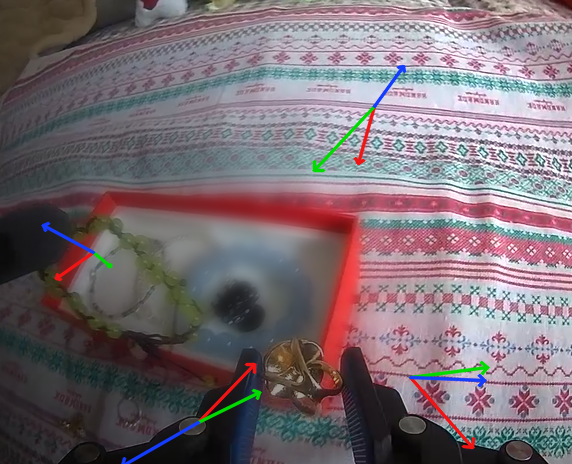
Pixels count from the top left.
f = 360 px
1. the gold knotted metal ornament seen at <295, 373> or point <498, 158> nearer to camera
the gold knotted metal ornament seen at <295, 373>
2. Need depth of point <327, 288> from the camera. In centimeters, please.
17.3 centimetres
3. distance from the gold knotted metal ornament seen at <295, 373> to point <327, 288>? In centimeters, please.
6.6 centimetres
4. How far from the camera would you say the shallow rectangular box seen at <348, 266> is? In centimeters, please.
17.0 centimetres
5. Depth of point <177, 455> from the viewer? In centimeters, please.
6.5 centimetres
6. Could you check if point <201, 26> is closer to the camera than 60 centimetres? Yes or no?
yes
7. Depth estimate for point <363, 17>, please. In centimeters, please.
35.5 centimetres
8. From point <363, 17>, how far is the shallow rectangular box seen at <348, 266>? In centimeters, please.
33.1 centimetres
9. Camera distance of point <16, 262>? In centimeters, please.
7.7 centimetres
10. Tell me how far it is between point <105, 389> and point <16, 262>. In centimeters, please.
16.0 centimetres
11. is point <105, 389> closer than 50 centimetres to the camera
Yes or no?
yes
